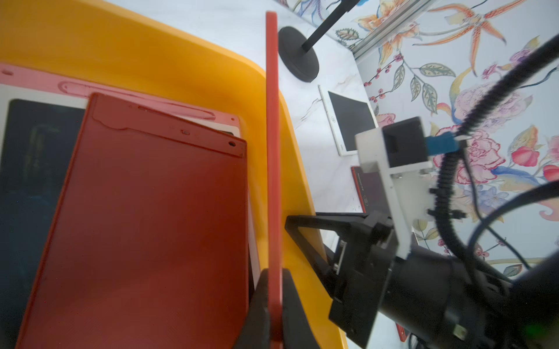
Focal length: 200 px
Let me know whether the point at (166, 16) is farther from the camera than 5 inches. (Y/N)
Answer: Y
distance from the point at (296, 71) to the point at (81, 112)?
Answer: 12.7 inches
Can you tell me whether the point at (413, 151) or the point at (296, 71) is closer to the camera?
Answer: the point at (413, 151)
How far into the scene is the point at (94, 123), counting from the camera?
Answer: 5.6 inches
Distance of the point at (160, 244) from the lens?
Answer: 5.6 inches
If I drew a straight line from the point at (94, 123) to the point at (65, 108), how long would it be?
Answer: 0.9 inches
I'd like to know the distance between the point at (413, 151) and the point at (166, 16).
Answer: 11.9 inches
